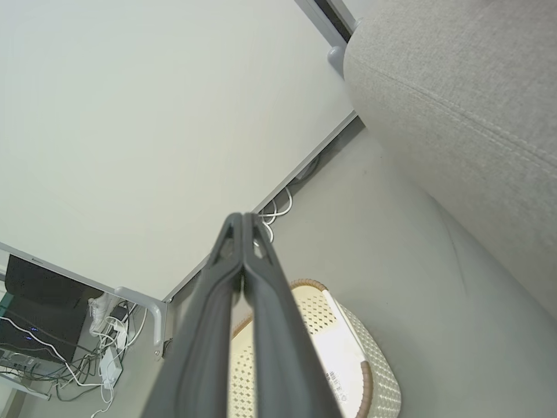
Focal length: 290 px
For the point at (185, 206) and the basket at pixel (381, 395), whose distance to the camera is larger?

The point at (185, 206)

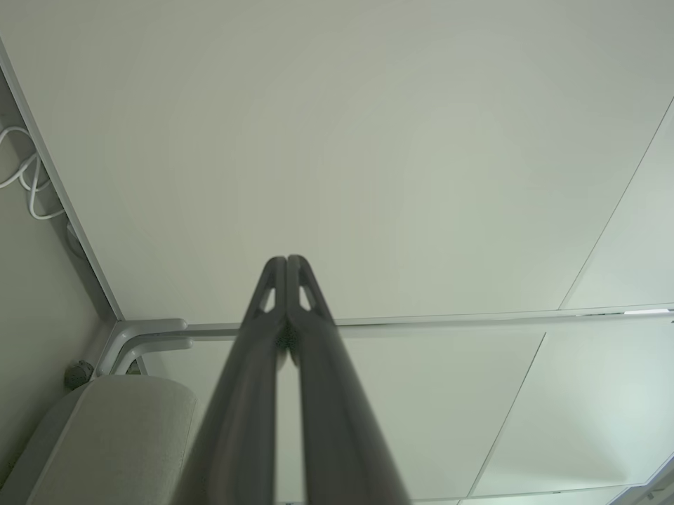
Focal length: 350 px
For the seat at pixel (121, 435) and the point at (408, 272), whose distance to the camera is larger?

The point at (408, 272)

